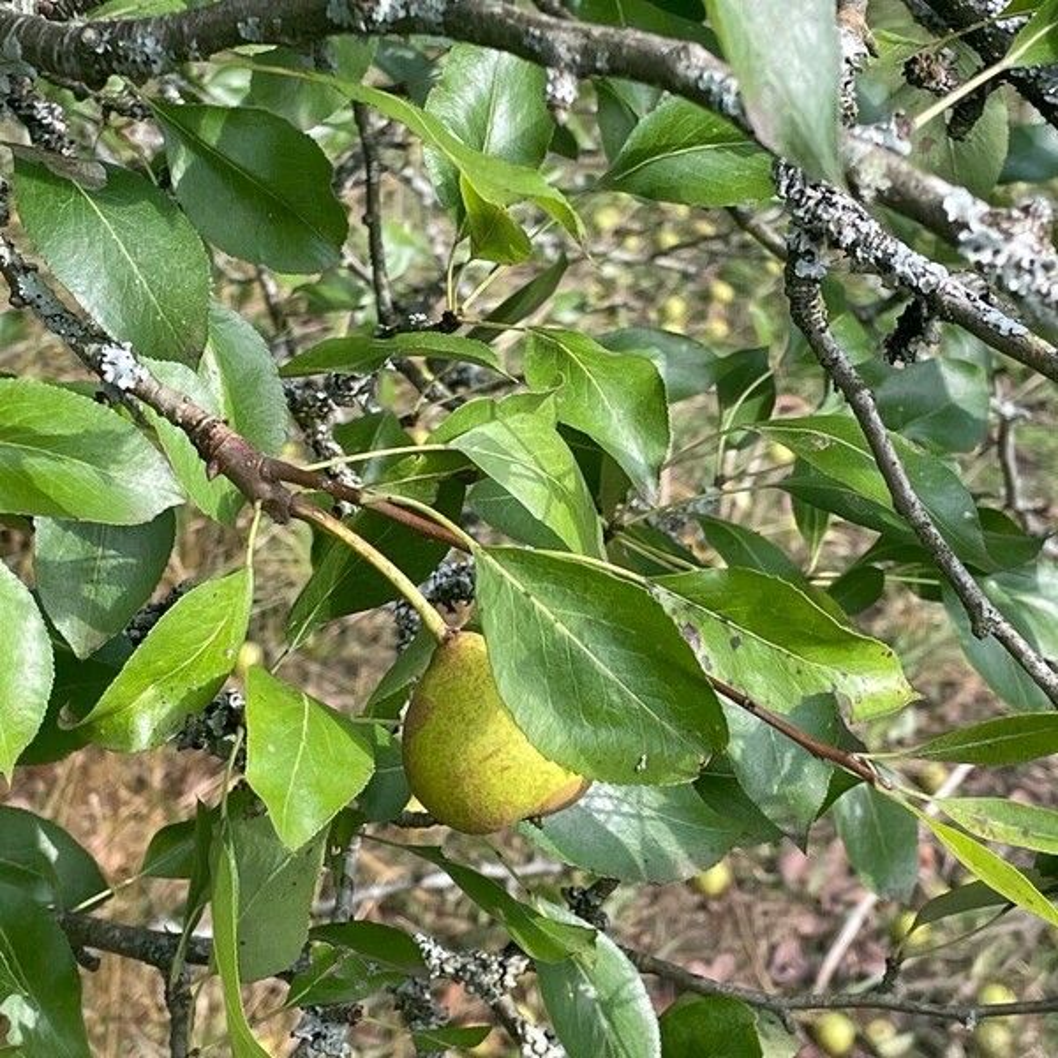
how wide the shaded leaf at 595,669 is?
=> 0.044 meters.
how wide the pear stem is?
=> 0.004 meters.
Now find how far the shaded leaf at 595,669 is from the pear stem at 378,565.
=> 0.058 meters.
